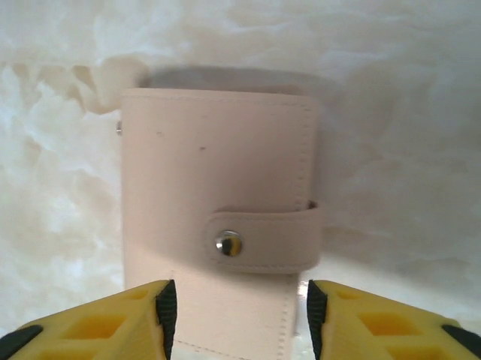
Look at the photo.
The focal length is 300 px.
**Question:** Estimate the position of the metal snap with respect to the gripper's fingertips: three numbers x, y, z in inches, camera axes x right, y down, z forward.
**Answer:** [-0.2, -0.5, 0.4]

